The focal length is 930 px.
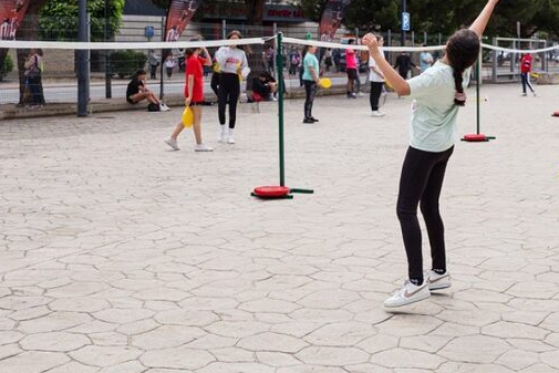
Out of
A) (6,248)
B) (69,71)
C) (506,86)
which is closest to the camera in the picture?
(6,248)

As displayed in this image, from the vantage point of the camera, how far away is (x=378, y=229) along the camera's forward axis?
8.33 metres

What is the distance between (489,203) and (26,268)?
4982 millimetres

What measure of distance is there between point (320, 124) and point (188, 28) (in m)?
8.08

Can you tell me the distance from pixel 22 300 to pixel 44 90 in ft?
61.6

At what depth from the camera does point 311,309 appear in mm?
5797

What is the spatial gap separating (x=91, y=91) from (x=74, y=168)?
41.9 feet

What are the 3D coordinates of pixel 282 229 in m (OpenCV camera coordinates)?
(0.03, 0.38, 8.36)

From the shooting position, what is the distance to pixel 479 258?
720 centimetres

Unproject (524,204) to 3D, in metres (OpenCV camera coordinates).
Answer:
(2.55, 0.18, 9.69)

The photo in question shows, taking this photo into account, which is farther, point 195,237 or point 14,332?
point 195,237

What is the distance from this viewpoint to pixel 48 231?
833 cm

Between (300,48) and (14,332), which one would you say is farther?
(300,48)

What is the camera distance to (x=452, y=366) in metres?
4.80

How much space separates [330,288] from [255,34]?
22650 mm

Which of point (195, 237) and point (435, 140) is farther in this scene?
point (195, 237)

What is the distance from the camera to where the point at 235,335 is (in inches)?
208

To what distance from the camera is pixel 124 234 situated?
8.21m

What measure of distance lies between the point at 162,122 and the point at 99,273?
1462cm

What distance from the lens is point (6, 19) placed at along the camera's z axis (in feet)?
71.3

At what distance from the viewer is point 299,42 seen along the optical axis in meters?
12.6

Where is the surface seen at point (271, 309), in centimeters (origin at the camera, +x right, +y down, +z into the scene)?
(-5, 76, 579)

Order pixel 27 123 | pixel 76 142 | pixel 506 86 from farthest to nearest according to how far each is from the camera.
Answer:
pixel 506 86 > pixel 27 123 > pixel 76 142
